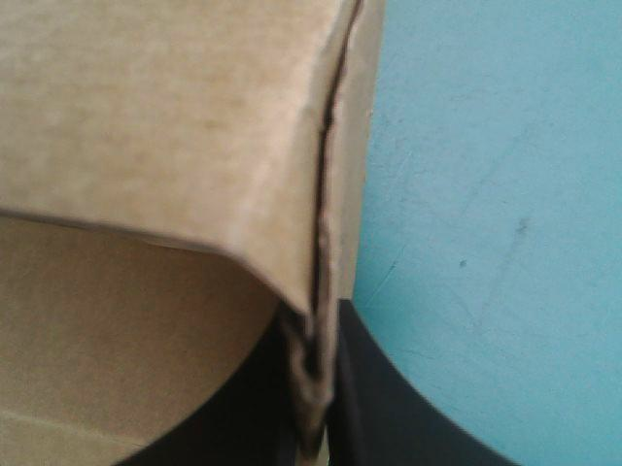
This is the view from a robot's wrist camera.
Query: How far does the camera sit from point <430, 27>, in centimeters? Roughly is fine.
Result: It's about 27 cm away.
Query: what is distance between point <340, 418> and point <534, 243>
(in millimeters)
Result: Roughly 211 mm in a straight line.
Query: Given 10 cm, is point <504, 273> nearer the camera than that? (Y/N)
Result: N
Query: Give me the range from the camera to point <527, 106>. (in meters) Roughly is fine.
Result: The camera is 0.27 m from point <527, 106>.
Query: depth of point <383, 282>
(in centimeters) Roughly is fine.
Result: 26 cm or so.
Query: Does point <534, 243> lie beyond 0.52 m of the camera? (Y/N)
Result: N
